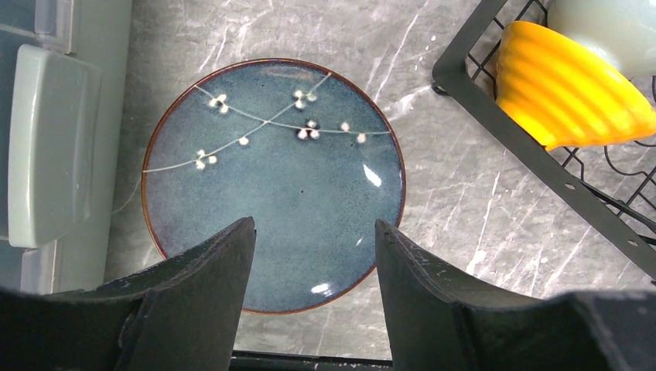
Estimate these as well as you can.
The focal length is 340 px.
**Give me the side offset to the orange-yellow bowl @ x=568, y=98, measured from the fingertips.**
right by 16.0 cm

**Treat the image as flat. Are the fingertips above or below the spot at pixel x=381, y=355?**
above

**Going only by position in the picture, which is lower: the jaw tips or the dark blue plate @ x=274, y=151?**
the jaw tips

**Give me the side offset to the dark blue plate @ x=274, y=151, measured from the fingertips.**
left by 4.0 cm

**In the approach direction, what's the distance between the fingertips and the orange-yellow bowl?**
9.9 cm

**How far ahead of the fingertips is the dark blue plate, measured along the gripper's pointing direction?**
12.1 cm

